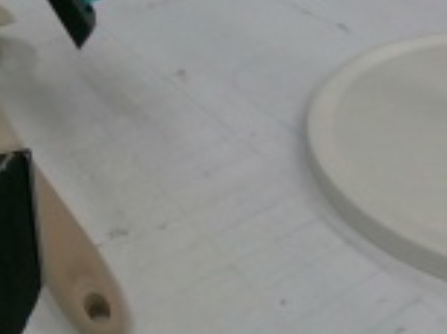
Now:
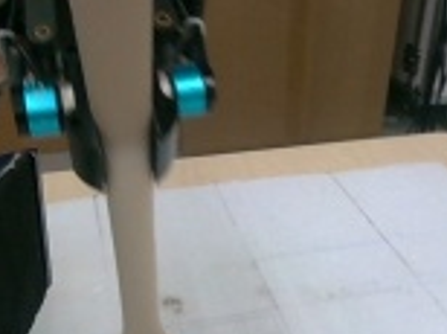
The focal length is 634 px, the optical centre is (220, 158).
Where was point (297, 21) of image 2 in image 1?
out of view
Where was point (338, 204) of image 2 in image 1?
out of view
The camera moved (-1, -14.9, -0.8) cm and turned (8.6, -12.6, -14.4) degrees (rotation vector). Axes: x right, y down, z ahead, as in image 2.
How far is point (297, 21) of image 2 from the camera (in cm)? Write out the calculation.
Match in image 1: out of view, so can't triangulate
Estimated depth: about 200.4 cm
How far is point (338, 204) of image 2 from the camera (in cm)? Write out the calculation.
Match in image 1: out of view, so can't triangulate
Estimated depth: about 63.2 cm
